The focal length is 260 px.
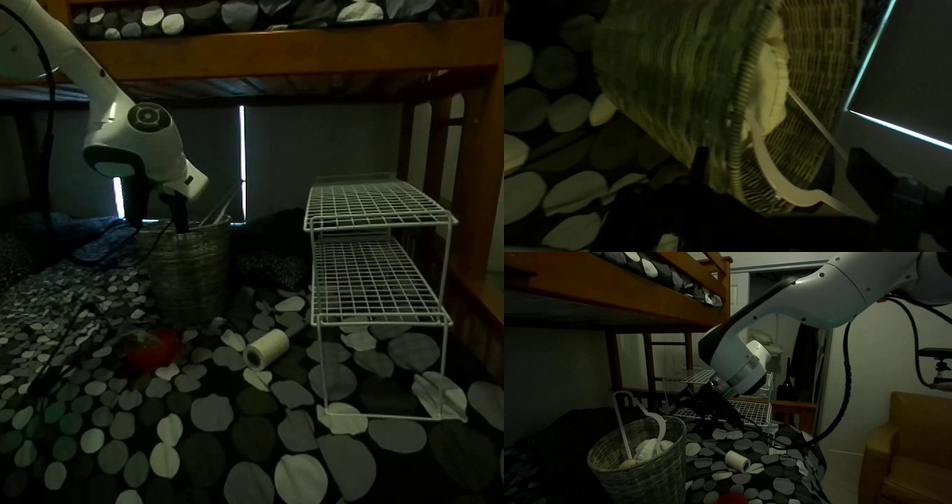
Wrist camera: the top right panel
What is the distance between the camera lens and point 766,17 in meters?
0.147

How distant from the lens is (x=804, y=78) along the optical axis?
37.3cm

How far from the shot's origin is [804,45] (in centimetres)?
35.3

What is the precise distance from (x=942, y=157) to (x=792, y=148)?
92.8cm

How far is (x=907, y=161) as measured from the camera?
1.029 m

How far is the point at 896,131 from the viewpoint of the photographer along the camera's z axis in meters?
1.043

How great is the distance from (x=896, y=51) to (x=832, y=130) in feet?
2.827

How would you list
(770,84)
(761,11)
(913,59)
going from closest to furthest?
(761,11) < (770,84) < (913,59)

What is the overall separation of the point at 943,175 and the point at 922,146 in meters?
0.124

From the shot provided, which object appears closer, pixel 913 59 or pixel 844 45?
pixel 844 45

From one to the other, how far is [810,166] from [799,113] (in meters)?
0.077

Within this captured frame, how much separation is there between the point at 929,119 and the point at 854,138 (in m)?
0.273

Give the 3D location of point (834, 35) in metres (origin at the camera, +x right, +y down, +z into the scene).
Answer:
(0.134, -0.118, 0.330)

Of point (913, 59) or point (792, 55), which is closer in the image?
point (792, 55)

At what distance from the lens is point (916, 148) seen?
39.65 inches

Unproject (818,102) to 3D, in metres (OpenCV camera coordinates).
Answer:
(0.129, -0.035, 0.371)

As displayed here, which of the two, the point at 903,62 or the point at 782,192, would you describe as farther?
the point at 903,62

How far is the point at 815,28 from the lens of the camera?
1.094 feet

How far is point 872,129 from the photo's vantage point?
1.092 m

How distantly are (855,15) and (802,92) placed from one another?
11.7cm

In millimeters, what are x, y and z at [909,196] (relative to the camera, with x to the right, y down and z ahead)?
(71, 28, 102)

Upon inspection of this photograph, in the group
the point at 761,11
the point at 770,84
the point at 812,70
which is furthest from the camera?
the point at 812,70

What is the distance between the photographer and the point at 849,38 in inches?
12.83
